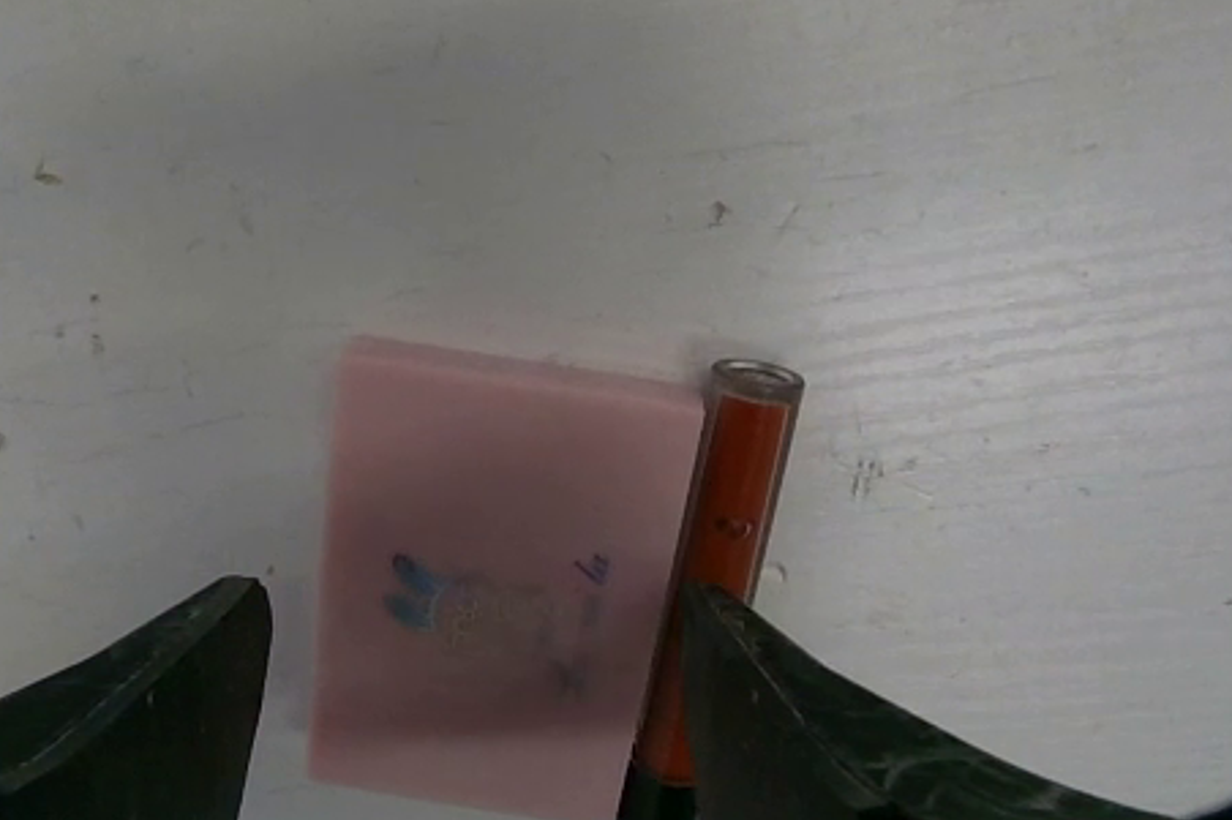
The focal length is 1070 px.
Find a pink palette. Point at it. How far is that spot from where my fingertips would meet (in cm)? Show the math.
Where the fingertips would meet: pixel (467, 604), depth ≈ 14.9 cm
Pink palette: pixel (505, 508), depth ≈ 15.7 cm
Forward = object depth − fingertip depth = 15.7 − 14.9 = 0.8 cm
Right of the fingertips ≈ 0.5 cm
Down from the fingertips ≈ -1.3 cm
Total distance = √(forward² + right² + down²) = √(0.8² + 0.5² + (-1.3)²) = 1.6 cm
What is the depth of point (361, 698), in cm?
16.9
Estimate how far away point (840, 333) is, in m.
0.15
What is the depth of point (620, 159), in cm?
14.5
